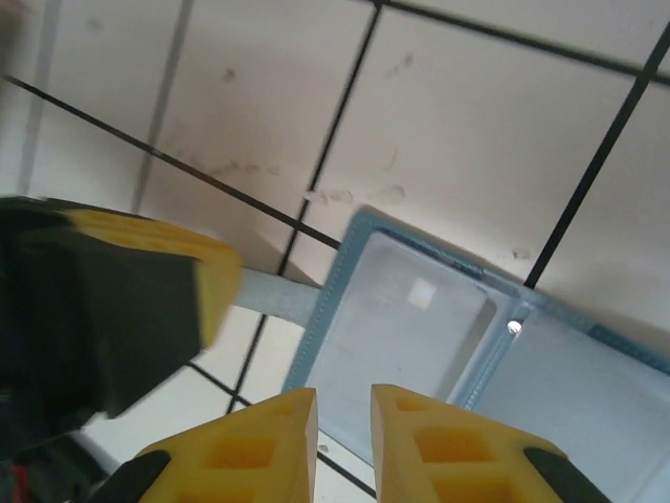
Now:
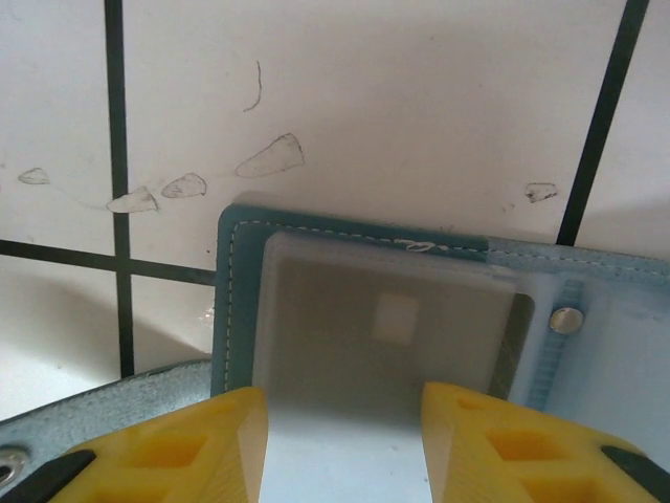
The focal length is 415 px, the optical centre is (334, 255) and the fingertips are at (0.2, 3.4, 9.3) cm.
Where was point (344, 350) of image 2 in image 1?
[390, 302]
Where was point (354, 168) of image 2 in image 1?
[426, 211]
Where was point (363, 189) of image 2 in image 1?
[428, 223]
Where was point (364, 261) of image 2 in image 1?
[415, 257]
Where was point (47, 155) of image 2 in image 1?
[285, 162]
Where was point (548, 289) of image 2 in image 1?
[506, 304]
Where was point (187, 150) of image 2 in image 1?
[350, 179]
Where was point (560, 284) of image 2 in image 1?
[516, 306]
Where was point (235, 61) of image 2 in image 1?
[386, 144]
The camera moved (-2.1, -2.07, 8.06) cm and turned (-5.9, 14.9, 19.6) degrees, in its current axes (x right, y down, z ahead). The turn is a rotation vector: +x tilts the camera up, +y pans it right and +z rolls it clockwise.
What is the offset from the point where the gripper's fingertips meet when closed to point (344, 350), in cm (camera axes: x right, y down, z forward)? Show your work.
Match in image 1: (390, 302)
Lens distortion: small
Corrected for the turn = (390, 302) rotated by (5.9, -14.9, -19.6) degrees = (289, 257)
Disparity in y = 257 - 350 = -93 px
Pixels from centre = 257 - 255 = 2 px
Depth = (focal length * move down - pixels from centre * move ahead) / disparity = (415 * (-2.07) - 2 * 8.06) / (-93) = (-859.05 - 16.12) / (-93) = -875.17 / (-93) = 9.4 cm
Right of the camera = (x - centre x) * depth / focal length = (344 - 334) * 9.4 / 415 = 0.2 cm
Down from the camera = (y - centre y) * depth / focal length = (350 - 255) * 9.4 / 415 = 2.2 cm
Offset = (right, down, depth) - fingertips = (0.2, 2.2, 9.4) - (0.2, 3.4, 9.3) = (0.0, -1.2, 0.1) cm
Would closing now pinch that exact spot? maybe
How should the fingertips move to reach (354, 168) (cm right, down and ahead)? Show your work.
Match in image 1: (426, 211)
Lens distortion: small
Corrected for the turn = (426, 211) rotated by (5.9, -14.9, -19.6) degrees = (292, 159)
Disparity in x = 292 - 354 = -62 px
Pixels from centre = 292 - 334 = -42 px
Depth = (focal length * move right - pixels from centre * move ahead) / disparity = (415 * (-2.1) - (-42) * 8.06) / (-62) = (-871.5 - (-338.52)) / (-62) = -532.98 / (-62) = 8.6 cm
Right of the camera = (x - centre x) * depth / focal length = (354 - 334) * 8.6 / 415 = 0.4 cm
Down from the camera = (y - centre y) * depth / focal length = (168 - 255) * 8.6 / 415 = -1.8 cm
Offset = (right, down, depth) - fingertips = (0.4, -1.8, 8.6) - (0.2, 3.4, 9.3) = (0.2, -5.2, -0.7) cm
Would closing now pinch that exact spot? no
